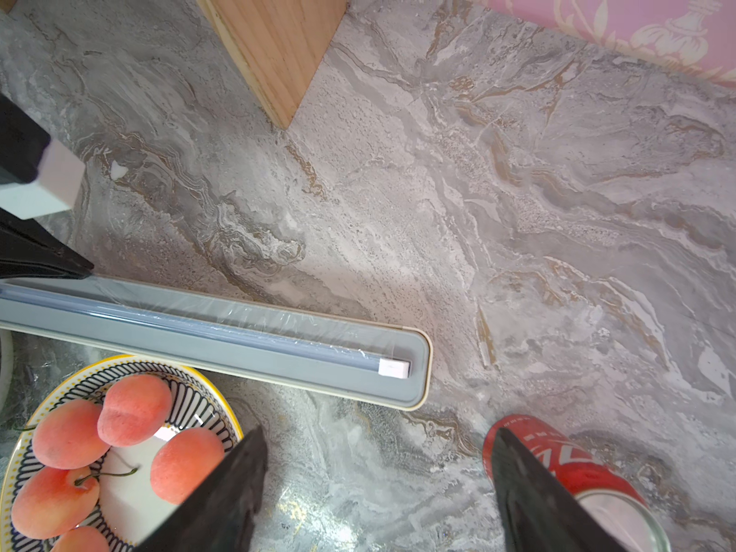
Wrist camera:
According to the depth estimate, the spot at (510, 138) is thirty centimetres from the camera.
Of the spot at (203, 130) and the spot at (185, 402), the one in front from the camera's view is the spot at (185, 402).
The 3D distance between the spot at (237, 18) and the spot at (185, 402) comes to twenty-nine centimetres.
